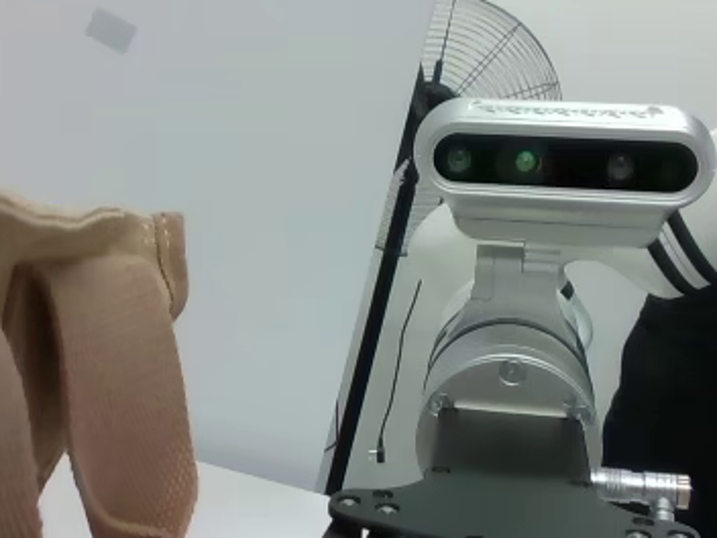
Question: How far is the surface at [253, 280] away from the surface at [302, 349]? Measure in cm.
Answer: Roughly 5.7 centimeters.

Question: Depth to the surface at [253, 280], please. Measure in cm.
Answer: Its depth is about 81.8 centimeters.

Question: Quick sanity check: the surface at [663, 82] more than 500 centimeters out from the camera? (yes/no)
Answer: no

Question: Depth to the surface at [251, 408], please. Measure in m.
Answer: Close to 0.832 meters.

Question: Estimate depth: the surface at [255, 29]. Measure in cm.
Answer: The camera is 79.1 centimeters from the surface at [255, 29].

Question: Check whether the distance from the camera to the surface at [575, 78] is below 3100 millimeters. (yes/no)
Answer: yes

